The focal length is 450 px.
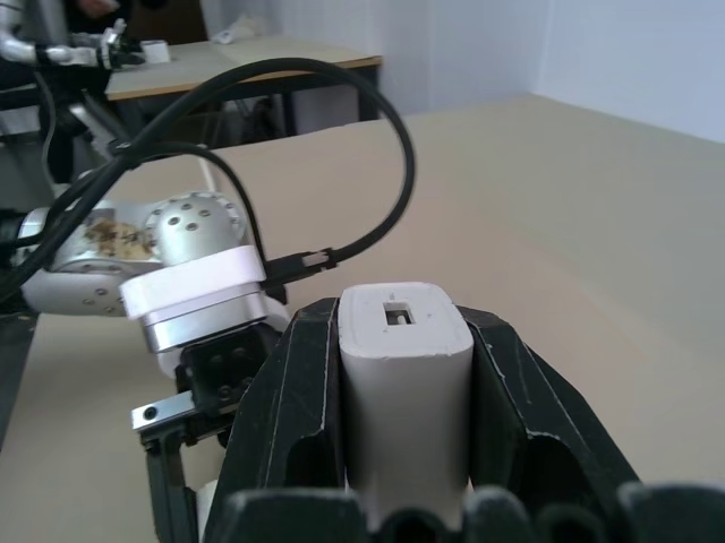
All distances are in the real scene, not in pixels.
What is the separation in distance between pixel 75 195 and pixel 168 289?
76mm

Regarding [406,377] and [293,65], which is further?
[293,65]

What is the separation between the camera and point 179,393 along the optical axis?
20.9cm

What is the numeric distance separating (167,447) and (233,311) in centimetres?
7.3

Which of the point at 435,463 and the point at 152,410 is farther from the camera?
the point at 152,410

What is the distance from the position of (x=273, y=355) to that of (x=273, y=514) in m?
0.03

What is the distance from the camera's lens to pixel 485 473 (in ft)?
0.22

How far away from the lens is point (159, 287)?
16.1 cm

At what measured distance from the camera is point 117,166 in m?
0.18

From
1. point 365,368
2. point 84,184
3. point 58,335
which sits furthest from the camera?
point 58,335

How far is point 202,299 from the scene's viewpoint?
16.5 centimetres

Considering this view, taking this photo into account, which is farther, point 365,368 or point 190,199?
point 190,199

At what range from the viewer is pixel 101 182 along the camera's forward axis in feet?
0.58

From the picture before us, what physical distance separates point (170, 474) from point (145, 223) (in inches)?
5.57

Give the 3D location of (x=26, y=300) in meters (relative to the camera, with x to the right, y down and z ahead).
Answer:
(-0.181, 0.016, 0.242)

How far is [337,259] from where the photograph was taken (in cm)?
19.8

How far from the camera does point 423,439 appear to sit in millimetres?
73

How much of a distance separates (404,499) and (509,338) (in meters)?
0.03

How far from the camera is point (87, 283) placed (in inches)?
9.43

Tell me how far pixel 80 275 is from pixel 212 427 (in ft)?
0.37

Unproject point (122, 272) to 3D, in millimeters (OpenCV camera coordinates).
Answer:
(-126, 1, 241)

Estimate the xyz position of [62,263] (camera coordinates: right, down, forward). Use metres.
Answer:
(-0.155, -0.004, 0.234)

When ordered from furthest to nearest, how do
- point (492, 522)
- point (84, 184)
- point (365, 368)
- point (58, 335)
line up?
point (58, 335), point (84, 184), point (365, 368), point (492, 522)
